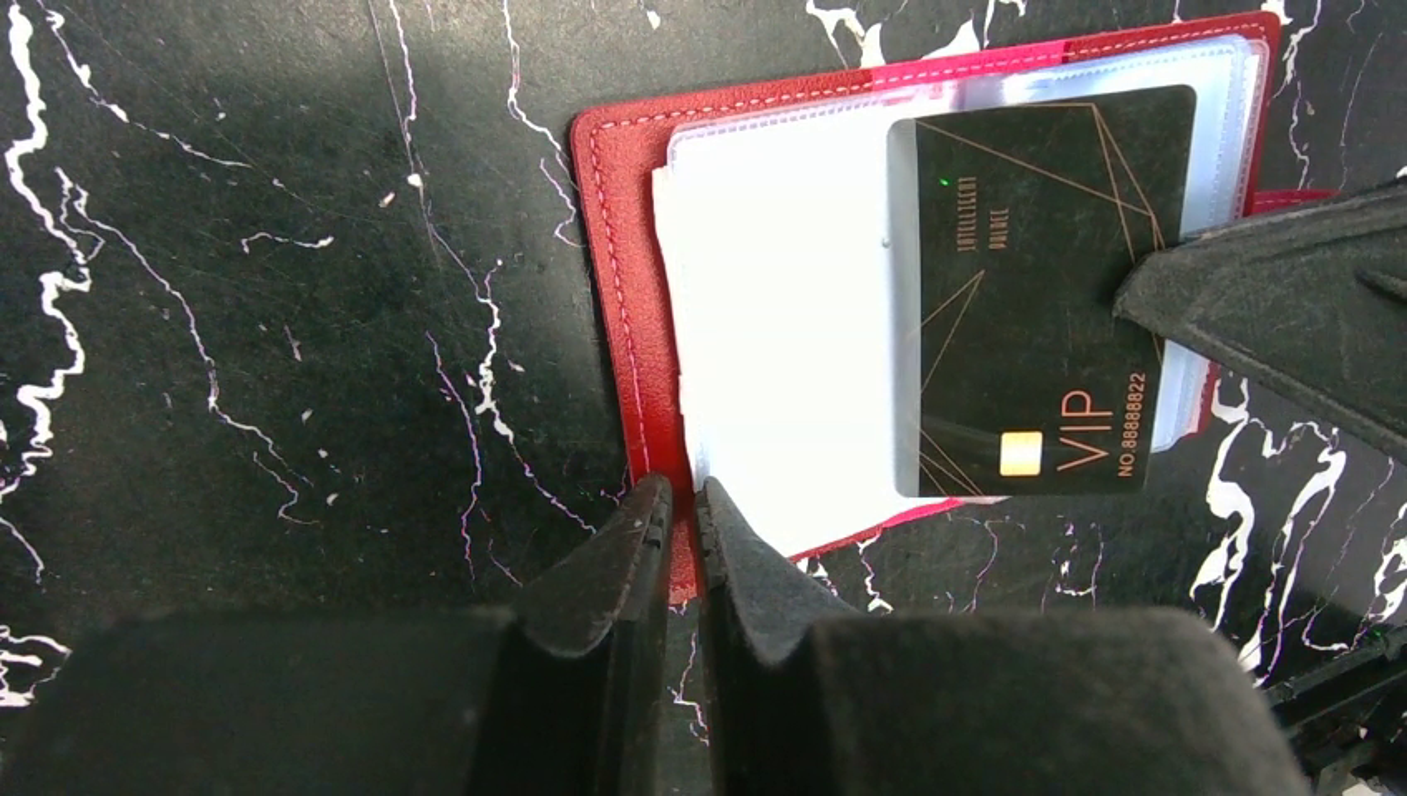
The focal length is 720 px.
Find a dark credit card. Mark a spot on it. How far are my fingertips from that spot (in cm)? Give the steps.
Where the fingertips would meet: at (679, 490), depth ≈ 14.9 cm
Dark credit card: at (1052, 178), depth ≈ 13.3 cm
Forward = object depth - fingertip depth = 13.3 - 14.9 = -1.6 cm
Right of the fingertips ≈ 7.0 cm
Down from the fingertips ≈ -6.0 cm
Straight-line distance = √(forward² + right² + down²) = √((-1.6)² + 7.0² + (-6.0)²) = 9.4 cm
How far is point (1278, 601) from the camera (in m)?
0.26
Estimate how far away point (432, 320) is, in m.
0.12
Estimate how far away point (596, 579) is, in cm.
9.0
